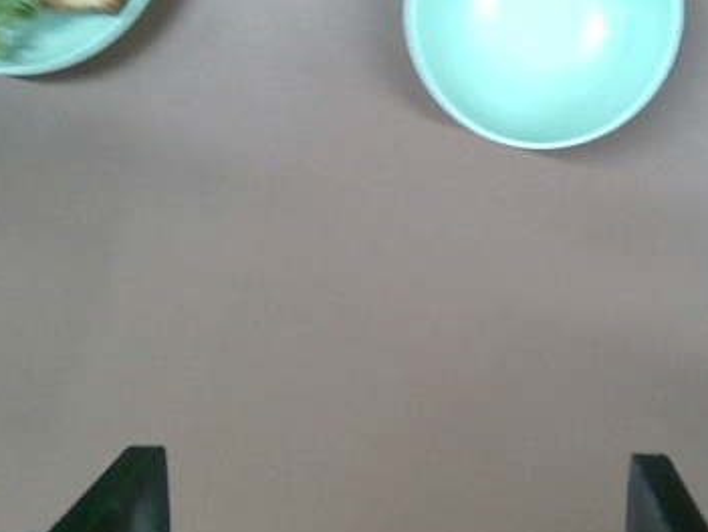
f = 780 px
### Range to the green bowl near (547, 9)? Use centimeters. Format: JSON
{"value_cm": 41.1}

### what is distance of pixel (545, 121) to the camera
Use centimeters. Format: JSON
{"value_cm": 40.1}

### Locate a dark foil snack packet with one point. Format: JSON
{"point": null}

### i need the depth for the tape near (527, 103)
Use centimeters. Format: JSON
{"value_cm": null}

